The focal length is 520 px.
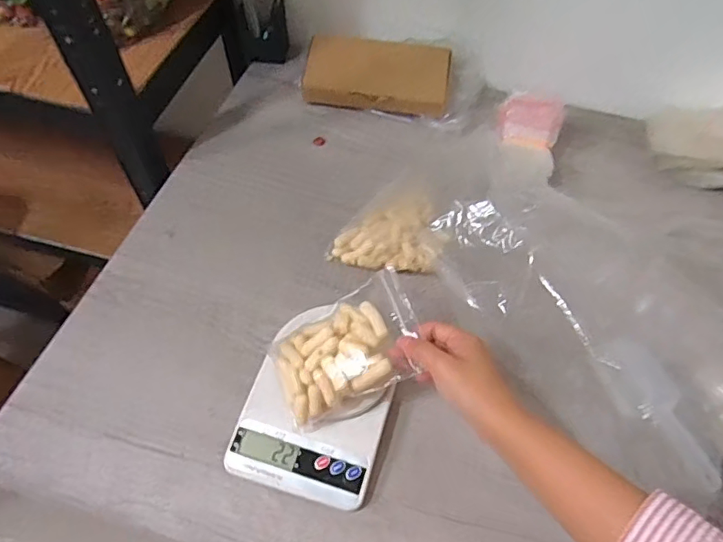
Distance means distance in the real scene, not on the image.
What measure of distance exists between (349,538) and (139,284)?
34.6 cm

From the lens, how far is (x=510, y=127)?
0.674 metres

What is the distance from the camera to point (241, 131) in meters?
0.730

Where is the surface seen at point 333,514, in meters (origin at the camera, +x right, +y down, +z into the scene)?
(-0.024, 0.213, 0.456)

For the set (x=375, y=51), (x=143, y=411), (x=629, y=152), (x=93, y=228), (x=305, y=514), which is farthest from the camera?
(x=93, y=228)

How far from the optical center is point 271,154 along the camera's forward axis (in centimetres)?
70.1

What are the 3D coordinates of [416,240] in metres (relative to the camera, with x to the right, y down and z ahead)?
(0.063, -0.035, 0.592)

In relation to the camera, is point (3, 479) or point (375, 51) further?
point (375, 51)

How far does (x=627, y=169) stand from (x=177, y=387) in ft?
2.024

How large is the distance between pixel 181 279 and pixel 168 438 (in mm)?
173

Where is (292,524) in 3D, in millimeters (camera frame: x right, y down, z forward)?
(-60, 219, 453)

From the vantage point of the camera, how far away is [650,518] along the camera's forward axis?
1.035 ft

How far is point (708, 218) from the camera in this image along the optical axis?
647 millimetres

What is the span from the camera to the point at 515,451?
14.34 inches

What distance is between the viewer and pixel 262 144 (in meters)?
0.712

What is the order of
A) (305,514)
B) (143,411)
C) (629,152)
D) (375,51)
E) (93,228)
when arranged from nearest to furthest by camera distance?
(305,514) < (143,411) < (629,152) < (375,51) < (93,228)

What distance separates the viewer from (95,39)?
552mm

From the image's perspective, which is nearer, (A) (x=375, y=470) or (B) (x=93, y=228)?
(A) (x=375, y=470)

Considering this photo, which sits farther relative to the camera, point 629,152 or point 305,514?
point 629,152

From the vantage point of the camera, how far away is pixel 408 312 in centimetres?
45.6

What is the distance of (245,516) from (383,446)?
0.437ft

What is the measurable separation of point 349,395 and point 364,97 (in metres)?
0.452

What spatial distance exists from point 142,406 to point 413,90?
521mm
